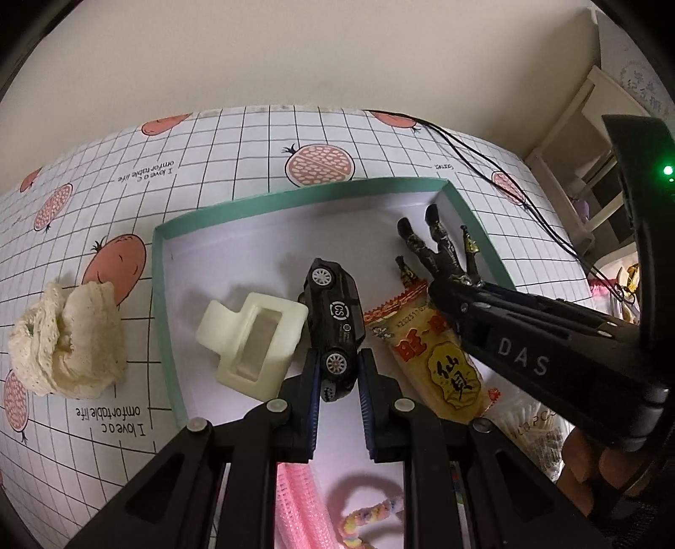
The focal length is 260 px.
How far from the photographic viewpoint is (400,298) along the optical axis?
15.6 centimetres

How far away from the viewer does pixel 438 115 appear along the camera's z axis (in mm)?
332

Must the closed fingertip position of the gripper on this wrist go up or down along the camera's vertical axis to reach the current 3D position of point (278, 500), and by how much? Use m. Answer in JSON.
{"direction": "down", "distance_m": 0.067}

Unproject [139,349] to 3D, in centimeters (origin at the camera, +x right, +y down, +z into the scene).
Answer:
(-12.6, 3.8, 12.8)

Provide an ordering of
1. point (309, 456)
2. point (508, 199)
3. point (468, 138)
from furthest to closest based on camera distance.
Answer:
1. point (468, 138)
2. point (508, 199)
3. point (309, 456)

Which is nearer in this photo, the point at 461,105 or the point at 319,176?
the point at 319,176

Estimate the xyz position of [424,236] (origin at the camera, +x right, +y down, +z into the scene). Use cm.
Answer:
(7.2, -4.3, 19.9)

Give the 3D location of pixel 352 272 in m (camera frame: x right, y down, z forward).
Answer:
(0.011, -0.012, 0.173)

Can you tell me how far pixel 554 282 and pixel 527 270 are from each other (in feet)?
0.19

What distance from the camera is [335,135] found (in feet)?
0.78

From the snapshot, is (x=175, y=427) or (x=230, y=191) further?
(x=230, y=191)

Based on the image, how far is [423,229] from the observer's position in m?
0.20

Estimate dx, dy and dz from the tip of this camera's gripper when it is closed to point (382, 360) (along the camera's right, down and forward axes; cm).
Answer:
(2.8, 0.8, 2.1)

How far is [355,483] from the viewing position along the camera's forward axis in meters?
0.12

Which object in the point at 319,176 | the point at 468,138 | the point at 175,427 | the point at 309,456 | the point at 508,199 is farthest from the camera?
the point at 468,138

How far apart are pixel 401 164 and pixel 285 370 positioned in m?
0.23

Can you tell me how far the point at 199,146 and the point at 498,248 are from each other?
0.32m

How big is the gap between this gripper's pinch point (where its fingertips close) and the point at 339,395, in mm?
21

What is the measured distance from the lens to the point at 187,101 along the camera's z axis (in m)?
0.24

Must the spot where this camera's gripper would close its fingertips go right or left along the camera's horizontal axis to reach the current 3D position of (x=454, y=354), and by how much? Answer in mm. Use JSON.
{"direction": "right", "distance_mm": 68}

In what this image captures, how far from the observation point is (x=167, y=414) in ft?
0.39

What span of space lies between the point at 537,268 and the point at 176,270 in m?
0.34

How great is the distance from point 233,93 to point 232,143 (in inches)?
5.45

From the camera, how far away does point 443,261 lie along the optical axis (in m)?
0.16

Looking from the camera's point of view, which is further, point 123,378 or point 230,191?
point 230,191

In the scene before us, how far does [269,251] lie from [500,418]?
0.19 meters

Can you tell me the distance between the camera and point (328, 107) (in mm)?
260
